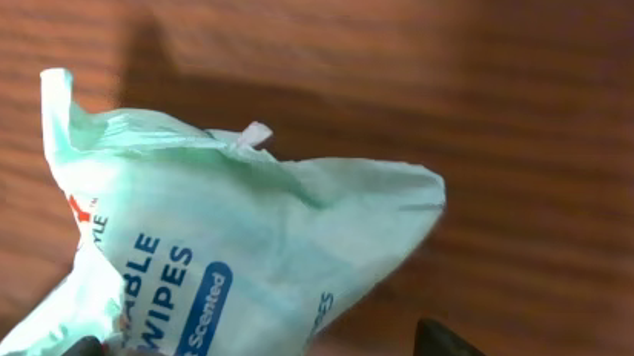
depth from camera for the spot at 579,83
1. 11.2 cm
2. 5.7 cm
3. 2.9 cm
1
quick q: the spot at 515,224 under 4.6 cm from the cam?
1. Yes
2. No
2
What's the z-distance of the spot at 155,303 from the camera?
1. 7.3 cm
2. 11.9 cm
1
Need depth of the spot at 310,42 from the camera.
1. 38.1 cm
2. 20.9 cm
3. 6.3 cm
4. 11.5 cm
4
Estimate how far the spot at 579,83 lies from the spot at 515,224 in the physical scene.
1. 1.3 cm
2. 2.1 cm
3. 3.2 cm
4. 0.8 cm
3
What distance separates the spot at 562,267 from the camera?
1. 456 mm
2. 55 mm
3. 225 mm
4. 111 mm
4
